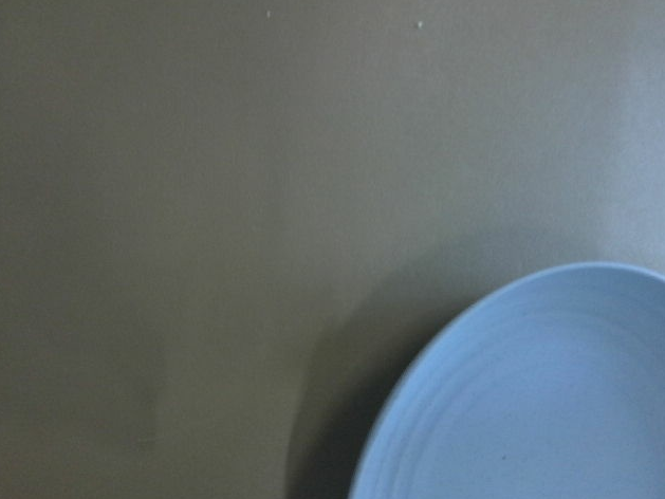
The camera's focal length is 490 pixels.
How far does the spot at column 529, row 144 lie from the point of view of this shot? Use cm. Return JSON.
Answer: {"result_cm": 22.5}
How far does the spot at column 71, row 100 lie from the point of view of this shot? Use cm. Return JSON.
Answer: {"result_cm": 17.0}
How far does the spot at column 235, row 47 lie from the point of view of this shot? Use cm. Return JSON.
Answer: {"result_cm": 18.7}
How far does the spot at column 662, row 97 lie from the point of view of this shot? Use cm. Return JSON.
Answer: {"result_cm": 25.1}
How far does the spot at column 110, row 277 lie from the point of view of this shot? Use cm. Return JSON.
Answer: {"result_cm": 17.1}
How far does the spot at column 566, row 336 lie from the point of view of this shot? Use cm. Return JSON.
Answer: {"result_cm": 22.0}
